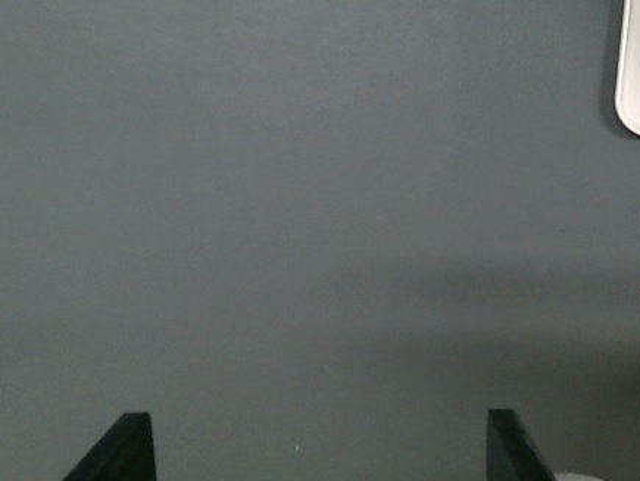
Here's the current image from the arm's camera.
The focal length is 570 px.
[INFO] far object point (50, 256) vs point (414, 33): Point (50, 256).
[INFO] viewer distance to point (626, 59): 472 millimeters.
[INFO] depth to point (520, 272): 529 millimeters.
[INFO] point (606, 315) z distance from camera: 530 millimeters.
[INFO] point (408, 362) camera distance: 563 millimeters.
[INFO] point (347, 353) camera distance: 568 millimeters.
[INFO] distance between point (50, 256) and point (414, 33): 407 millimeters.
